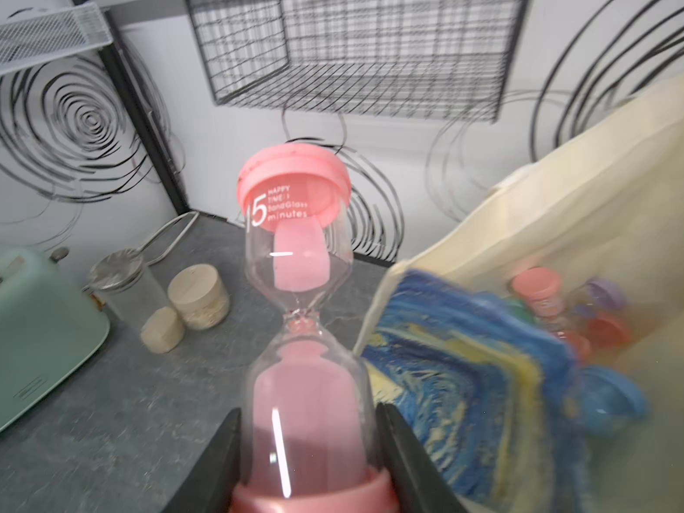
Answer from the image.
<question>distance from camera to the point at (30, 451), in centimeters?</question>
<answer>34.7</answer>
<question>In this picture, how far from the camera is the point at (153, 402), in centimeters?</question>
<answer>38.9</answer>
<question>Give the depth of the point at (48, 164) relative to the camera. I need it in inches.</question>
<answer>19.1</answer>
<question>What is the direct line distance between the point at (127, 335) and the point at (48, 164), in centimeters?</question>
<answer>33.7</answer>
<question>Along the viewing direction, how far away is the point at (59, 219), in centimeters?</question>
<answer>51.9</answer>
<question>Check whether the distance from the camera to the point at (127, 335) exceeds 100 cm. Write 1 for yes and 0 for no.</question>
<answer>0</answer>
